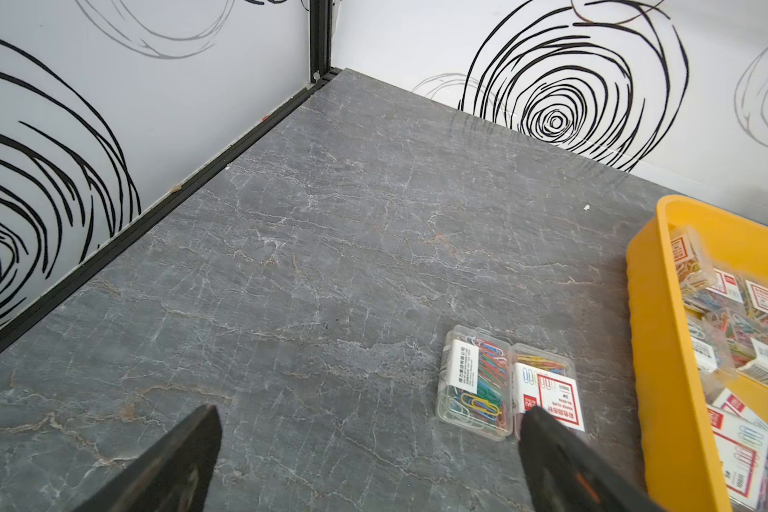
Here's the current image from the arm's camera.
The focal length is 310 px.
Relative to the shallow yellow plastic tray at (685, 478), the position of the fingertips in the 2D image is higher.
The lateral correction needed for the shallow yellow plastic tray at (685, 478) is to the right.
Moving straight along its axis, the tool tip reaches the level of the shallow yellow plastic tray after 45 mm.
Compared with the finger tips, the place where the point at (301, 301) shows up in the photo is higher.
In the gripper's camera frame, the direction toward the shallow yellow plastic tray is down.
